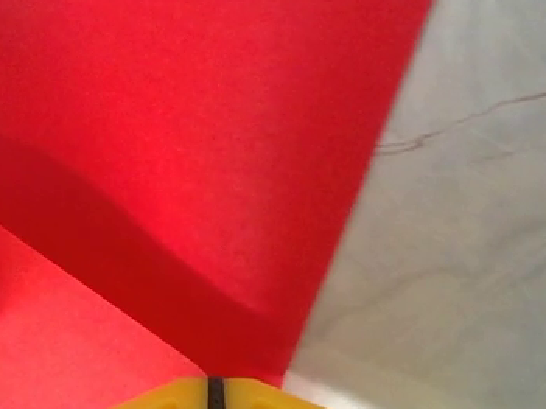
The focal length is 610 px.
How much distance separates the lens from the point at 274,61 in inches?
3.49

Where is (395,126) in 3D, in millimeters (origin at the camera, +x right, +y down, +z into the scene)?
(16, -11, 85)

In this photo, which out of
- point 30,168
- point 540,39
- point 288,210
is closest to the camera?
point 540,39

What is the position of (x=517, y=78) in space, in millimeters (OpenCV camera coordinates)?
(29, -15, 77)

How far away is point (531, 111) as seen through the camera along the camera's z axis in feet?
0.253

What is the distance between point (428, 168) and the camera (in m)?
0.085

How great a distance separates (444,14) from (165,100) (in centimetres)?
4.4

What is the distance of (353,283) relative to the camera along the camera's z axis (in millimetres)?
95

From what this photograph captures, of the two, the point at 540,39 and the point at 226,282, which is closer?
the point at 540,39

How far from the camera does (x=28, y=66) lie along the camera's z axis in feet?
0.355

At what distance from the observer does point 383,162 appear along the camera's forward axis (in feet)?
0.285

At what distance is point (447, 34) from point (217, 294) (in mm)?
55

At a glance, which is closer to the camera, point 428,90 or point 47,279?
point 428,90

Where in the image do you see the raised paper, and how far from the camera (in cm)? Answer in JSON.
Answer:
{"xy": [184, 6], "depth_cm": 9.2}

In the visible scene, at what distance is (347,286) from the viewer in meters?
0.095

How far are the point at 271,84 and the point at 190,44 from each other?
1.5 centimetres

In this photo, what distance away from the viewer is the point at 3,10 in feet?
0.351

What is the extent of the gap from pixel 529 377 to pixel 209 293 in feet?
0.163
